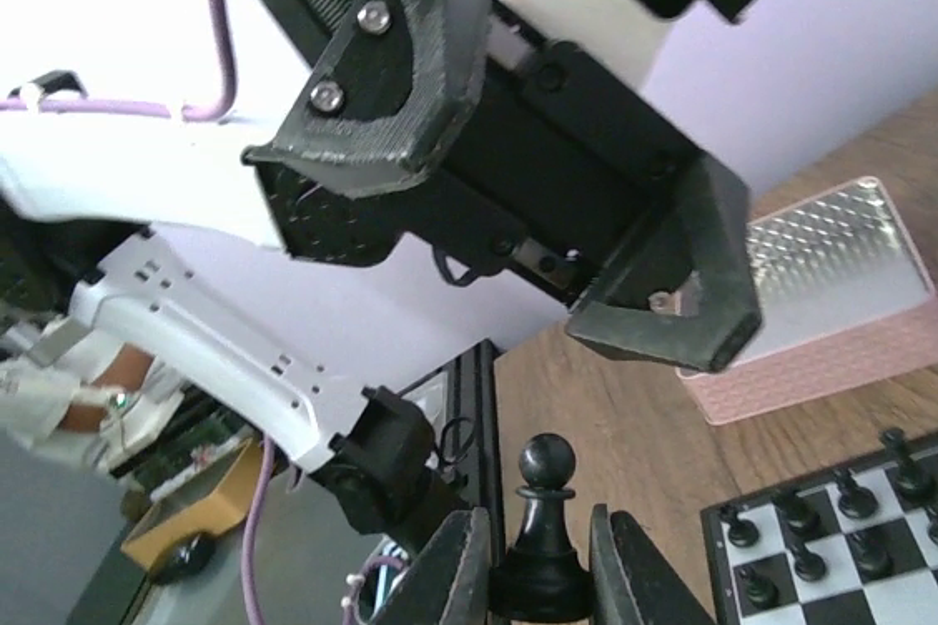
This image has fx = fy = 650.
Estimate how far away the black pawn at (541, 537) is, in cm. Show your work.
Actual span ≈ 2.5 cm
Opposite edges: (541, 434), (541, 622)
Span in the image = 622 − 434 = 188 px
Distance = focal length × actual span / span in the image = 650 × 2.5 / 188 = 8.6 cm
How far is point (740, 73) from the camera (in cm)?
69.7
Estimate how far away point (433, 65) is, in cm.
11.5
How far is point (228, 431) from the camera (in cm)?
90.8
